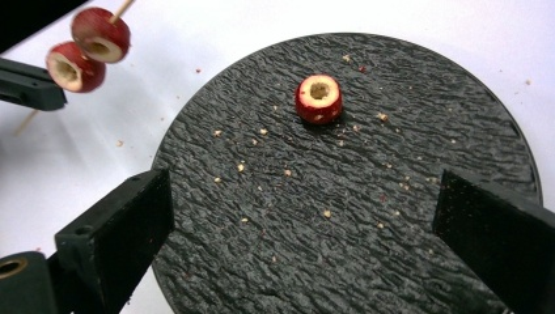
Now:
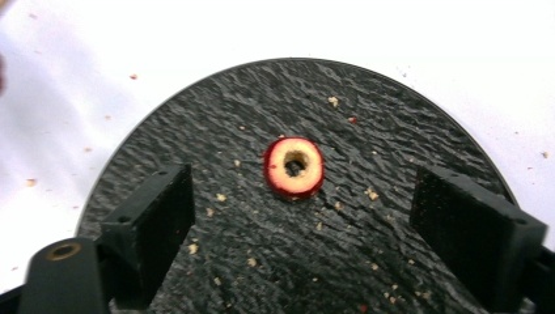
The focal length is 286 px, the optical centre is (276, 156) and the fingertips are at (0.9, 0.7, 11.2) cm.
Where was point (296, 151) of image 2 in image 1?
[319, 84]
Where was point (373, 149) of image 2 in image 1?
[380, 86]
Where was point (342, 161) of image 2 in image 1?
[355, 100]
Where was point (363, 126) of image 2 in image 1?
[370, 72]
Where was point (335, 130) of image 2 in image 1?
[348, 78]
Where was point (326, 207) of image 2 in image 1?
[346, 129]
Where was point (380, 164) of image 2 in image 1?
[386, 95]
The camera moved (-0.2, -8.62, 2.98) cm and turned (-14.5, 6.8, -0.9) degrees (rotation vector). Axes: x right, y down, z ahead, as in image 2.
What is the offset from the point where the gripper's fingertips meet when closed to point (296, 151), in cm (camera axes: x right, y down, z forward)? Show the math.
Match in image 1: (319, 84)
Lens distortion: small
Without the rotation = (319, 84) rotated by (14.5, -6.8, 0.9) degrees = (289, 2)
Parallax in y = 2 - 151 = -149 px
Pixels from centre = 2 - 156 = -154 px
Depth = (focal length * move down - pixels from centre * move ahead) / parallax = (286 * (-8.62) - (-154) * 2.98) / (-149) = (-2465.32 - (-458.92)) / (-149) = -2006.4 / (-149) = 13.5 cm
Right of the camera = (x - centre x) * depth / focal length = (296 - 276) * 13.5 / 286 = 0.9 cm
Down from the camera = (y - centre y) * depth / focal length = (151 - 156) * 13.5 / 286 = -0.2 cm
Offset = (right, down, depth) - fingertips = (0.9, -0.2, 13.5) - (0.9, 0.7, 11.2) = (0.0, -0.9, 2.3) cm
Between the fingers? no
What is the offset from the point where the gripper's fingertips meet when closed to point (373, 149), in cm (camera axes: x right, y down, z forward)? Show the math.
Match in image 1: (380, 86)
Lens distortion: small
Without the rotation = (380, 86) rotated by (14.5, -6.8, 0.9) degrees = (353, 8)
Parallax in y = 8 - 149 = -141 px
Pixels from centre = 8 - 156 = -148 px
Depth = (focal length * move down - pixels from centre * move ahead) / parallax = (286 * (-8.62) - (-148) * 2.98) / (-141) = (-2465.32 - (-441.04)) / (-141) = -2024.28 / (-141) = 14.4 cm
Right of the camera = (x - centre x) * depth / focal length = (373 - 276) * 14.4 / 286 = 4.9 cm
Down from the camera = (y - centre y) * depth / focal length = (149 - 156) * 14.4 / 286 = -0.4 cm
Offset = (right, down, depth) - fingertips = (4.9, -0.4, 14.4) - (0.9, 0.7, 11.2) = (4.0, -1.1, 3.2) cm
Between the fingers? no
